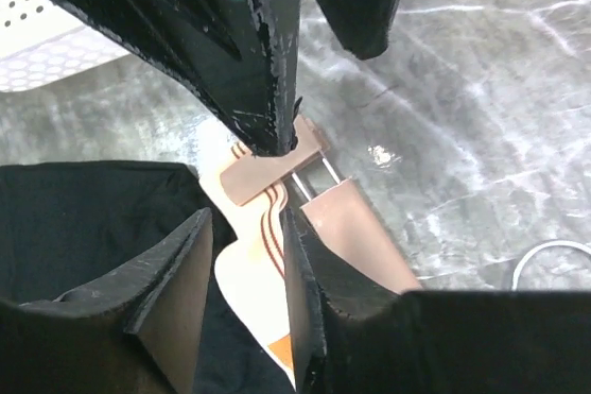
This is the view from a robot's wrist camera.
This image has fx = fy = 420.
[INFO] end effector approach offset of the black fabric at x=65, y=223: 0.047 meters
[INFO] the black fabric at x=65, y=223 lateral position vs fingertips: Left: 0.108 meters
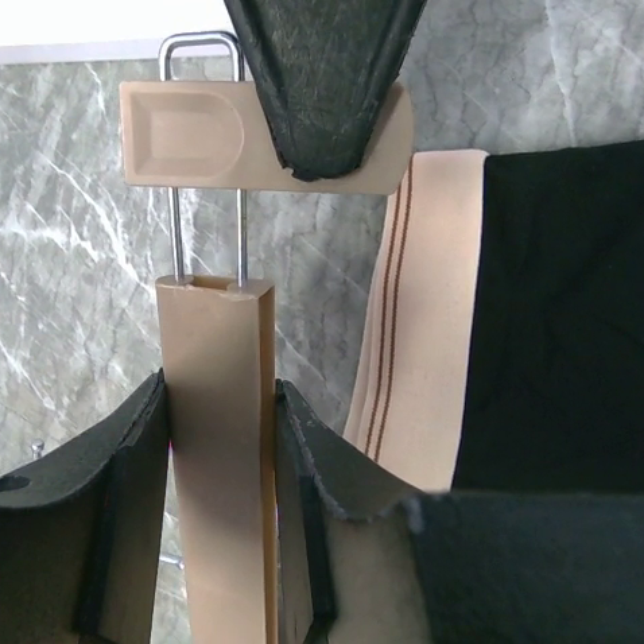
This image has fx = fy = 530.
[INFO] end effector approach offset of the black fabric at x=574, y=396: 0.011 meters
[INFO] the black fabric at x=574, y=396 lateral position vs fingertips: Right: 0.113 meters
